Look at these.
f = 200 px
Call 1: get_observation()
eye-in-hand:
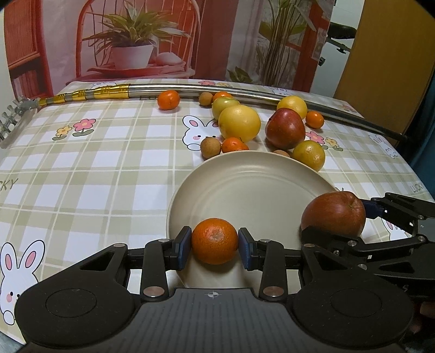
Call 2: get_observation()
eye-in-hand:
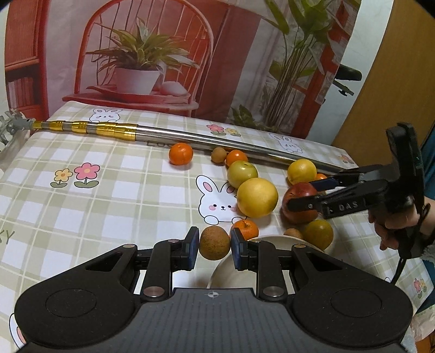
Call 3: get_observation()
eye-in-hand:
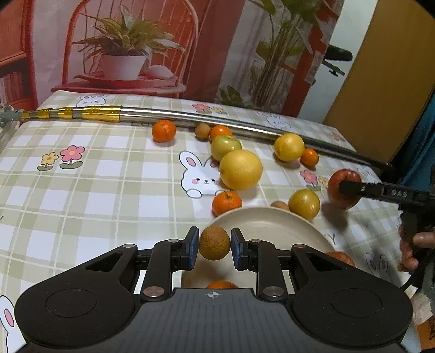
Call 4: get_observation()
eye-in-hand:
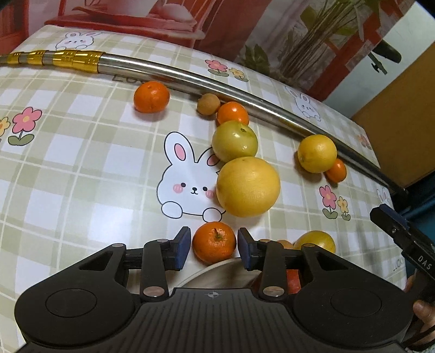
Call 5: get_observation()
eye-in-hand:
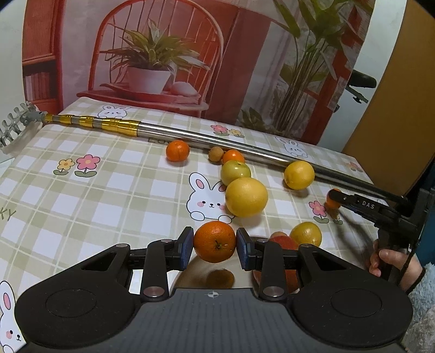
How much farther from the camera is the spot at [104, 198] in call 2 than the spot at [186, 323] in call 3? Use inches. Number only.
7.7
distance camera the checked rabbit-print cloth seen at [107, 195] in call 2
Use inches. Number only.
9.6
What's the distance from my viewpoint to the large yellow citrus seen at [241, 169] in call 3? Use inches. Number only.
9.9
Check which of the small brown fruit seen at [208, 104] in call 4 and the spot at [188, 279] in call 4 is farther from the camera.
small brown fruit seen at [208, 104] in call 4
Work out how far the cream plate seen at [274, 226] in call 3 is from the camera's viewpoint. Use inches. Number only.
9.4
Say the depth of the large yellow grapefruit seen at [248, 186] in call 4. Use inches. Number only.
6.2
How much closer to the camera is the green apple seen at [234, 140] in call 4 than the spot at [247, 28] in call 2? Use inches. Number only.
11.7
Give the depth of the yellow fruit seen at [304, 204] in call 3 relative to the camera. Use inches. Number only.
9.7
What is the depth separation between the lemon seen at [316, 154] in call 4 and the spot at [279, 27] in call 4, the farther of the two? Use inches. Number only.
7.1
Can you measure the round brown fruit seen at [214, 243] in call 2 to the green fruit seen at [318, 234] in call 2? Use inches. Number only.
7.0
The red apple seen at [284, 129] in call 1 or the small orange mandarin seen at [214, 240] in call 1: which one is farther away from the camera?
red apple
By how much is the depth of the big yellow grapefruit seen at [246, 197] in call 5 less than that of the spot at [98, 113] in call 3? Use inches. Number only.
2.2
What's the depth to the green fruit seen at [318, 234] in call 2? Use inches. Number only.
9.5
